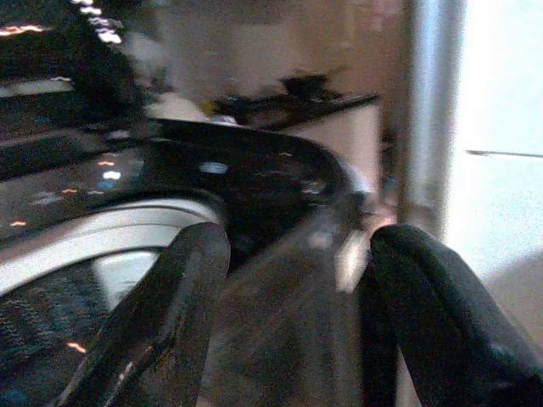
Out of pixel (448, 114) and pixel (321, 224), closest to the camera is pixel (321, 224).
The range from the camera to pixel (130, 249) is 63.1 cm.
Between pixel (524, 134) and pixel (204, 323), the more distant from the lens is pixel (524, 134).
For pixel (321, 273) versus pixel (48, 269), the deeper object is pixel (48, 269).
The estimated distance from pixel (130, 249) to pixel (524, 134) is 60.7 cm.
